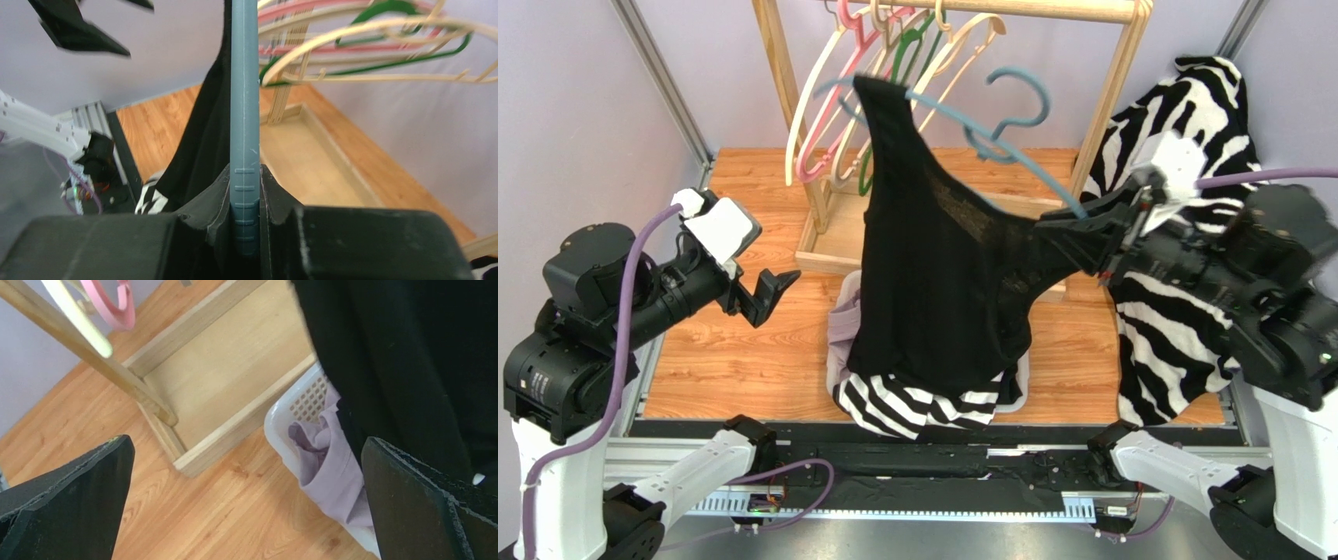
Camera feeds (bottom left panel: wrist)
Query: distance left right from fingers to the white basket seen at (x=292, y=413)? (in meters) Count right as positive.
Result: 0.056
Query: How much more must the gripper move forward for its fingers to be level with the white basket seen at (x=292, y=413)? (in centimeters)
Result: 24.8
